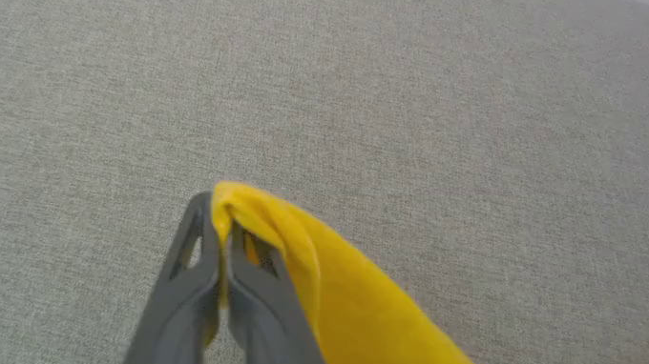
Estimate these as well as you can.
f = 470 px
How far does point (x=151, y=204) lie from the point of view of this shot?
Around 0.189 m
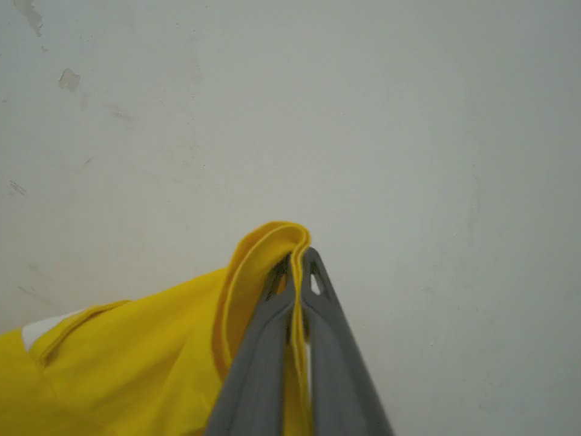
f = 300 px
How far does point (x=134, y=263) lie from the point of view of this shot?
Around 0.265 m
